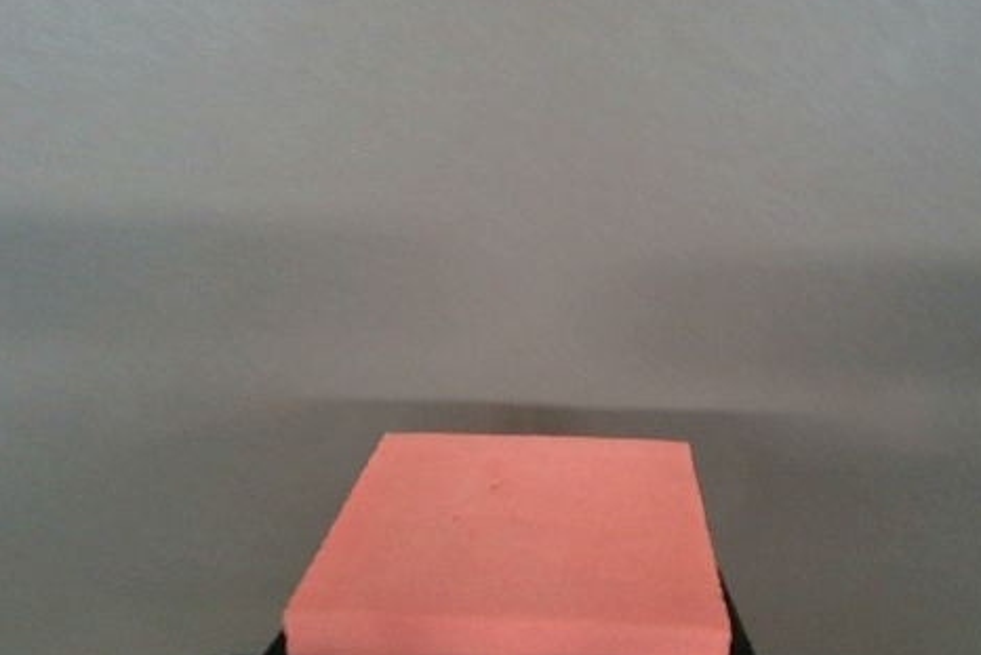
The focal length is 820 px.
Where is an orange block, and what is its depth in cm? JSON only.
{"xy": [508, 624], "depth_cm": 11.1}
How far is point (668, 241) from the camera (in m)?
0.21
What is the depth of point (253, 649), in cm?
23.3
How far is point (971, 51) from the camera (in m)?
0.20
